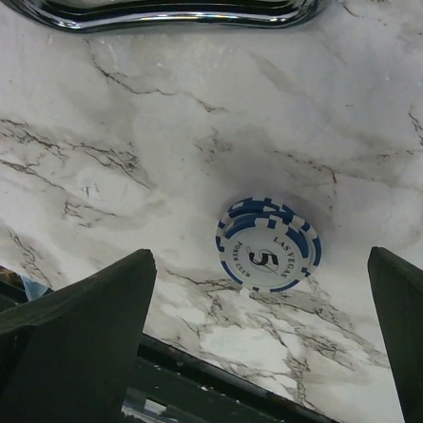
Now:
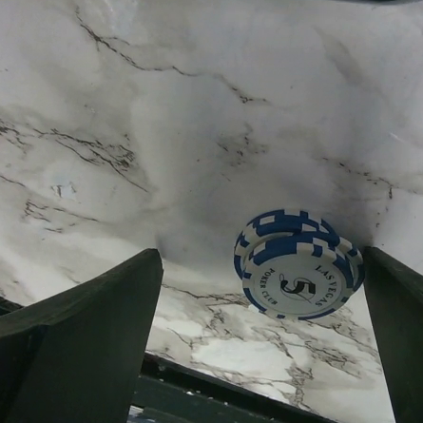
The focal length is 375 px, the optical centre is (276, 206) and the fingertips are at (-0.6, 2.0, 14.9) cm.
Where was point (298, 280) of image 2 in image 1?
[262, 252]
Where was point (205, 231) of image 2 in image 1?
[195, 220]
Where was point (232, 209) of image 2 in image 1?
[213, 199]
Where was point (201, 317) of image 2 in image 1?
[203, 304]
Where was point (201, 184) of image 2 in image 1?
[187, 179]
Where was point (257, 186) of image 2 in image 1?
[228, 178]
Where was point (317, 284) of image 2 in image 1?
[278, 255]
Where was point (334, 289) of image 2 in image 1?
[293, 260]
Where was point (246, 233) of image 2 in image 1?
[223, 217]
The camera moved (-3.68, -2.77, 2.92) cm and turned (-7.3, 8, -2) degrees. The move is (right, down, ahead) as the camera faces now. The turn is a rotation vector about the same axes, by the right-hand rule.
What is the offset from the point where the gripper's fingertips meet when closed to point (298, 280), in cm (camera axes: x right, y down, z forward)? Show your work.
Same point in image 1: (262, 252)
Lens distortion: small
With the camera's turn undone = (262, 252) rotated by (7.3, -8, 2) degrees = (208, 203)
Parallax in x = 208 − 298 = -90 px
Pixels from centre = 208 − 276 = -68 px
Depth = (focal length × move right − pixels from centre × move ahead) ÷ parallax = (375 × (-3.68) − (-68) × 2.92) ÷ (-90) = (-1380 − (-198.56)) ÷ (-90) = -1181.44 ÷ (-90) = 13.1 cm
Right of the camera = (x − centre x) × depth ÷ focal length = (298 − 276) × 13.1 ÷ 375 = 0.8 cm
Down from the camera = (y − centre y) × depth ÷ focal length = (280 − 206) × 13.1 ÷ 375 = 2.6 cm
From the fingertips = (right, down, depth) − fingertips = (0.8, 2.6, 13.1) − (-0.6, 2.0, 14.9) = (1.4, 0.6, -1.8) cm
Between the fingers? yes
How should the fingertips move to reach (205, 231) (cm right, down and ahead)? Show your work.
Same point in image 1: (195, 220)
Lens distortion: small
With the camera's turn undone = (195, 220) rotated by (7.3, -8, 2) degrees = (138, 168)
Parallax in x = 138 − 205 = -67 px
Pixels from centre = 138 − 276 = -138 px
Depth = (focal length × move right − pixels from centre × move ahead) ÷ parallax = (375 × (-3.68) − (-138) × 2.92) ÷ (-67) = (-1380 − (-402.96)) ÷ (-67) = -977.04 ÷ (-67) = 14.6 cm
Right of the camera = (x − centre x) × depth ÷ focal length = (205 − 276) × 14.6 ÷ 375 = -2.8 cm
Down from the camera = (y − centre y) × depth ÷ focal length = (231 − 206) × 14.6 ÷ 375 = 1.0 cm
From the fingertips = (right, down, depth) − fingertips = (-2.8, 1.0, 14.6) − (-0.6, 2.0, 14.9) = (-2.2, -1.0, -0.3) cm
Between the fingers? maybe
